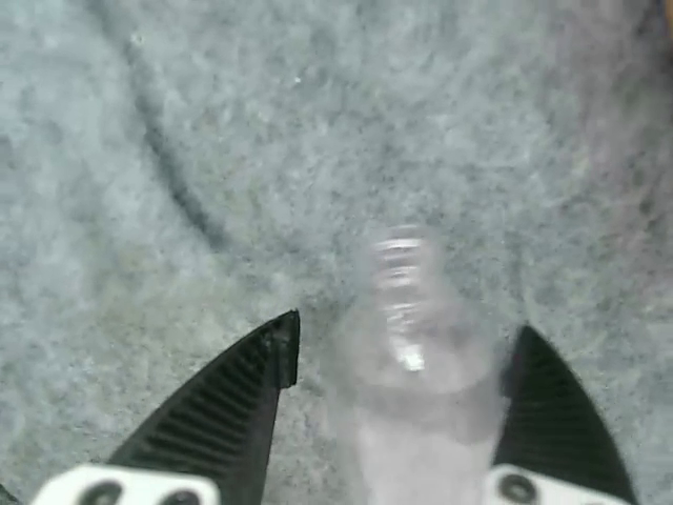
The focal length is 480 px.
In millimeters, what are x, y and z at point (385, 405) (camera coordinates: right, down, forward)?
(15, 45, 138)

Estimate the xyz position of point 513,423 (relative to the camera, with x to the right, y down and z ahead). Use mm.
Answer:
(34, 33, 90)

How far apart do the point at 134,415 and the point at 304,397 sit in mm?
55

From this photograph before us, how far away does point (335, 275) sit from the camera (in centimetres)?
13.3

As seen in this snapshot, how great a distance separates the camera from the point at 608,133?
11.8 cm

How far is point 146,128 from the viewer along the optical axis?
0.379 ft

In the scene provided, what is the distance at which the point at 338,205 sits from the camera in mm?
124

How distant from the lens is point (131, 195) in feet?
0.400

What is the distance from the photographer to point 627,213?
126 mm

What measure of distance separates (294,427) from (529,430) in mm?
86

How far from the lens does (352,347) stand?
0.438 ft

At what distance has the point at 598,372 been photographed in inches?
5.81

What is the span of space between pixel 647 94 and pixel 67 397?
182mm

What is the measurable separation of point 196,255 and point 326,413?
6.3 centimetres

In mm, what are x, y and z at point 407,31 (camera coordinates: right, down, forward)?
(17, -49, 106)

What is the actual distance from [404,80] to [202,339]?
0.091m

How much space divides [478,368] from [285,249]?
0.063m

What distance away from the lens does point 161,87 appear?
4.38 inches
